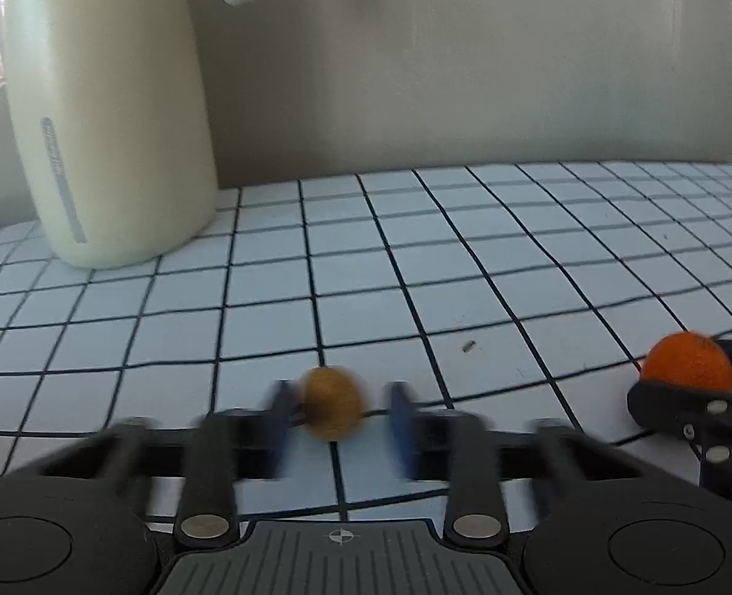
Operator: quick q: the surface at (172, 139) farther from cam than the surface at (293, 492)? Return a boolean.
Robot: true
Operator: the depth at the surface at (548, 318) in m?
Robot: The range from the camera to the surface at (548, 318) is 0.226 metres.
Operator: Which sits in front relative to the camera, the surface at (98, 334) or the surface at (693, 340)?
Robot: Comparing the surface at (98, 334) with the surface at (693, 340), the nearer to the camera is the surface at (693, 340).
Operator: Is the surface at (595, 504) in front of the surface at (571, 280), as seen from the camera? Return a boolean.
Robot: true
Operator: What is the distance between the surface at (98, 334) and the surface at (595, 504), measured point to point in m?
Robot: The distance of the surface at (98, 334) from the surface at (595, 504) is about 0.240 metres.
